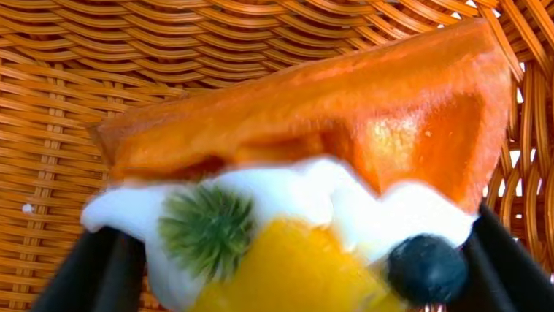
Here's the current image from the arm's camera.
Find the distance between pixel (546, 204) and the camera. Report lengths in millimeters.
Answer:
about 125 millimeters
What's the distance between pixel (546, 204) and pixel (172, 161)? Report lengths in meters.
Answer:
about 0.096 meters
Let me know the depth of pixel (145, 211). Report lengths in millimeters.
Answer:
about 91 millimeters
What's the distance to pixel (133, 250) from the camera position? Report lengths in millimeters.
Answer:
about 94 millimeters
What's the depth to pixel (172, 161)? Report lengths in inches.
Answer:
about 3.6 inches
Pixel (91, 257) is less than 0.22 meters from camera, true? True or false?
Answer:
true
